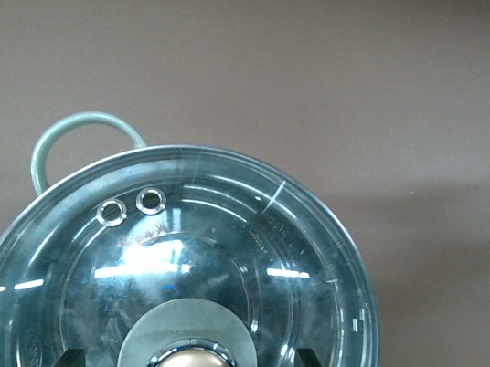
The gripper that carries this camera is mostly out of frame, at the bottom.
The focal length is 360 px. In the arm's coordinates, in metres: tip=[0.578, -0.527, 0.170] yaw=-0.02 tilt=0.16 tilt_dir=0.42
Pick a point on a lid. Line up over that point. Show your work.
Lid: pixel (175, 302)
Where the gripper would land: (190, 356)
Error right in the image ~ -0.005 m
Error up in the image ~ 0.022 m
Image right, in the arm's axes = (cos(yaw), sin(yaw)) = (cos(-0.02), sin(-0.02)) = (1.000, -0.020)
Image up, in the arm's axes = (-sin(yaw), cos(yaw)) = (0.020, 1.000)
Move = error right * image right + error up * image up = -0.005 * (1.000, -0.020) + 0.022 * (0.020, 1.000) = (-0.005, 0.022) m
Target = tip + move = (0.578, -0.527) + (-0.005, 0.022) = (0.573, -0.505) m
Distance to move = sqrt((-0.005)**2 + 0.022**2) = 0.023 m
Already lined up (within 0.02 m)? 0.023 >= 0.02, so no
